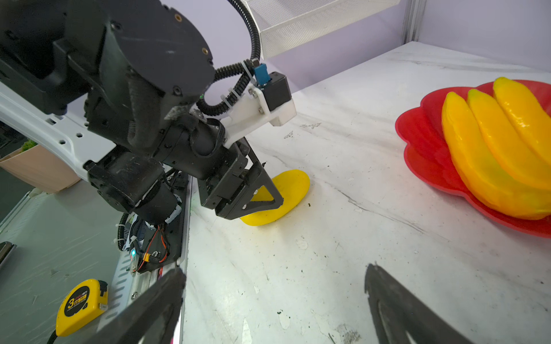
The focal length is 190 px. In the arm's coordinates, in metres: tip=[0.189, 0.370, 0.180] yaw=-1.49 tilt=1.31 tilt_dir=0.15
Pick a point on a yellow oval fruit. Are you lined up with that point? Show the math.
Yellow oval fruit: pixel (291, 183)
Where the gripper would land if lowered straight down: (310, 337)
Error right in the picture ≈ 0.003 m
Error up in the picture ≈ 0.162 m
Picture right, in the arm's axes = (cos(yaw), sin(yaw)) = (cos(-1.49), sin(-1.49)) = (0.081, -0.997)
Picture up, in the arm's axes = (-sin(yaw), cos(yaw)) = (0.997, 0.081)
Move = error right × picture right + error up × picture up = 0.003 × (0.081, -0.997) + 0.162 × (0.997, 0.081) = (0.162, 0.010) m
Target = tip + move = (0.189, 0.370) + (0.162, 0.010) = (0.351, 0.380) m
Distance to move = √(0.162² + 0.010²) = 0.162 m
Lined up (within 0.02 m)? 0.162 ≥ 0.02, so no
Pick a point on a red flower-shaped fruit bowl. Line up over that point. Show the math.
Red flower-shaped fruit bowl: pixel (427, 156)
Where the gripper would land if lowered straight down: (310, 337)
Error right in the picture ≈ 0.209 m
Error up in the picture ≈ 0.186 m
Picture right, in the arm's axes = (cos(yaw), sin(yaw)) = (cos(-1.49), sin(-1.49)) = (0.081, -0.997)
Picture up, in the arm's axes = (-sin(yaw), cos(yaw)) = (0.997, 0.081)
Move = error right × picture right + error up × picture up = 0.209 × (0.081, -0.997) + 0.186 × (0.997, 0.081) = (0.202, -0.193) m
Target = tip + move = (0.189, 0.370) + (0.202, -0.193) = (0.391, 0.177) m
Distance to move = √(0.202² + (-0.193)²) = 0.279 m
Lined up before the move (within 0.02 m)? 0.279 ≥ 0.02, so no
